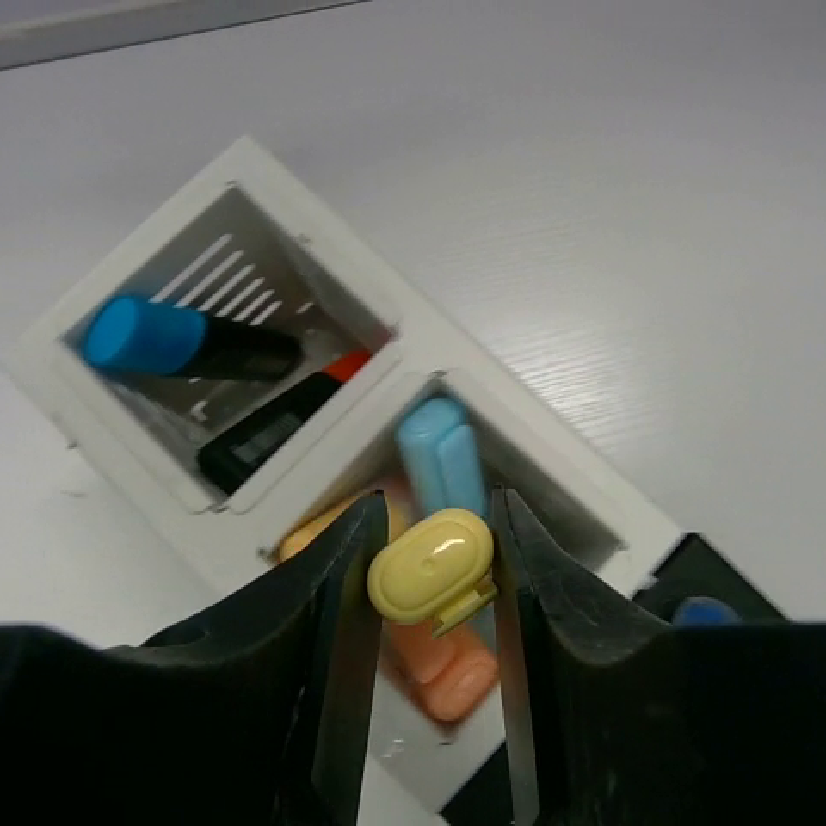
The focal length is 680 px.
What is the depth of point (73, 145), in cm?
35.7
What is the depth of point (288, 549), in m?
0.194
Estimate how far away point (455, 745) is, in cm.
18.2
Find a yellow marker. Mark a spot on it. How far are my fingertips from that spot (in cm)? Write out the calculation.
Where the fingertips would meet: at (438, 506), depth: about 14.9 cm
Yellow marker: at (431, 572), depth: about 11.8 cm
Forward = object depth - fingertip depth = 11.8 - 14.9 = -3.1 cm
Right of the fingertips: about 0.0 cm
Down from the fingertips: about 0.8 cm
Distance = sqrt(forward^2 + right^2 + down^2) = sqrt((-3.1)^2 + 0.0^2 + 0.8^2) = 3.2 cm
